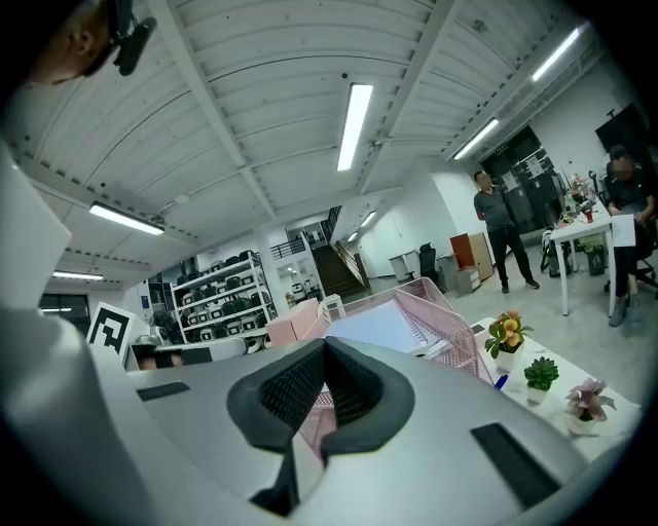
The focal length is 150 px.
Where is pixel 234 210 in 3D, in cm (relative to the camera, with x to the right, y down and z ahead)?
(-177.4, -98.4, 267.2)

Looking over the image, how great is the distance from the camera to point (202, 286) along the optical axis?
296.8 cm

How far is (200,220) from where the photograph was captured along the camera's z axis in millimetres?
2467

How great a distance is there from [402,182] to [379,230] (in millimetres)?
1869

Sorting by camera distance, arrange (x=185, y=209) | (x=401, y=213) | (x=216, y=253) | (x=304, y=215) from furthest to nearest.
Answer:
(x=216, y=253), (x=401, y=213), (x=304, y=215), (x=185, y=209)

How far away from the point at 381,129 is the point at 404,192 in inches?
79.63

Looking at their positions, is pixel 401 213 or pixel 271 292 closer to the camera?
pixel 271 292

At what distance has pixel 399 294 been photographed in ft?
1.29

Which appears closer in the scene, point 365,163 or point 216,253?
point 365,163

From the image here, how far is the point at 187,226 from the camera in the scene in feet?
7.94

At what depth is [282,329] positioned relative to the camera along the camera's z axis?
291 millimetres

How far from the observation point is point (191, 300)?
2.62 m

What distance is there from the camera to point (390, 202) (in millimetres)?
4110

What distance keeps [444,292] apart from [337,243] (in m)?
4.16

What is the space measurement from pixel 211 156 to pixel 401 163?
3455 mm

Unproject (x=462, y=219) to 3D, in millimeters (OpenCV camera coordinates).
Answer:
(2728, -840, 2492)

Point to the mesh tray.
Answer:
(457, 327)

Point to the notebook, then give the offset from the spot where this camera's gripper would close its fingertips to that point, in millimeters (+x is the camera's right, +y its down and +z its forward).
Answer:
(387, 327), offset (121, 73, 163)

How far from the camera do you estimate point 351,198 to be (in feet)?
11.13
